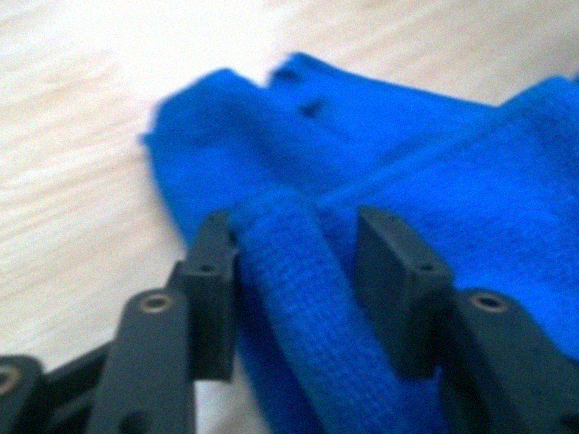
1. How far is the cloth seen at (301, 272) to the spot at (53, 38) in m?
0.196
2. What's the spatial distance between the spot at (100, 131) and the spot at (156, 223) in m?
0.056
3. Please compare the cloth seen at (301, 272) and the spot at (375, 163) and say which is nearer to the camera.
cloth seen at (301, 272)
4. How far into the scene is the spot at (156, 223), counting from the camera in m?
0.137
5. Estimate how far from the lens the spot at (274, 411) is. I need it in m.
0.090
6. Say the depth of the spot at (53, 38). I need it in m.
0.193
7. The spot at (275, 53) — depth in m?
0.199
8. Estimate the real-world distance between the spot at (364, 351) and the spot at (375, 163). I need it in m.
0.086
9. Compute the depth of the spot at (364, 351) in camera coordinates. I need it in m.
0.081
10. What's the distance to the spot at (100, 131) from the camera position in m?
0.161
